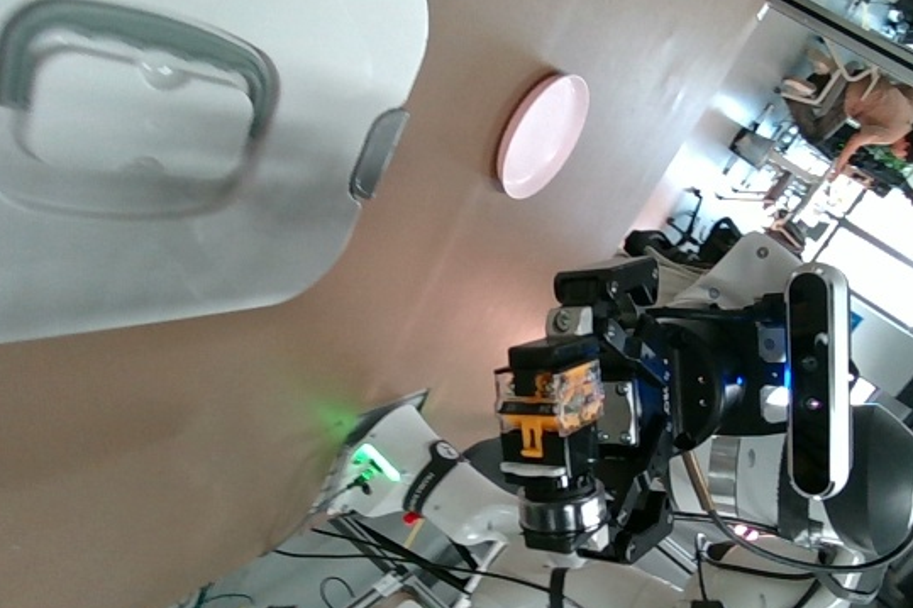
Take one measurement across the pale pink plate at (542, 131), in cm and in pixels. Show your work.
True size ≈ 18.2 cm
Opposite edges: (508, 195), (574, 74)
Apparent size = √((574 − 508)² + (195 − 74)²) = 138 px
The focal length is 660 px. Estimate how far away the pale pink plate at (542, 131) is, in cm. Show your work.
Distance from the camera = focal length × true size / apparent size = 660 × 18.2 / 138 = 87.0 cm
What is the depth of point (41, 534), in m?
0.619
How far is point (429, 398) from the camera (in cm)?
121.3
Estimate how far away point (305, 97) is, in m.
0.365
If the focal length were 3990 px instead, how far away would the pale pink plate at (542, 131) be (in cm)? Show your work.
Distance from the camera = focal length × true size / apparent size = 3990 × 18.2 / 138 = 526.2 cm
